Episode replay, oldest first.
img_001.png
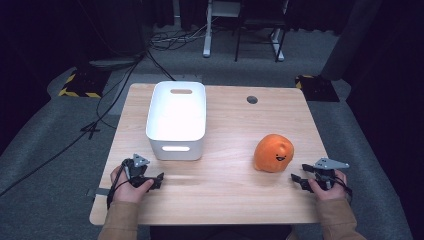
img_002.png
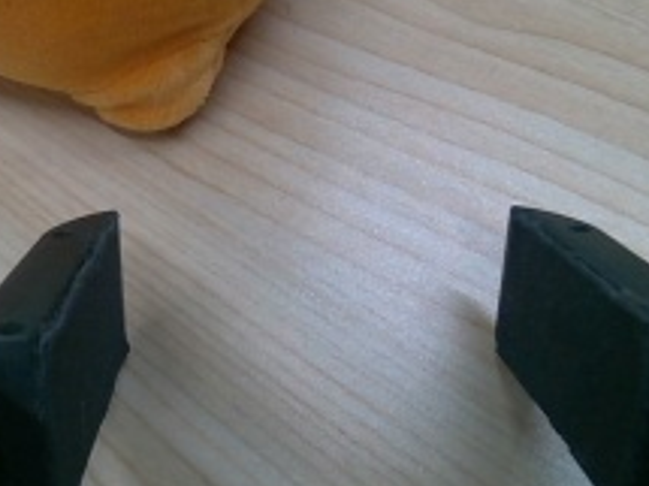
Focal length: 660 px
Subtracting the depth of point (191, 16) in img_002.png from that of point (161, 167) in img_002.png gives 2.2 cm.
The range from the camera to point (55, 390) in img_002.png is 6.3 cm.
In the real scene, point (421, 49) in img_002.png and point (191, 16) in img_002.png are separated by 5.9 cm, point to point.
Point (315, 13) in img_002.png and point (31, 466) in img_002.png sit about 11.3 cm from each other.
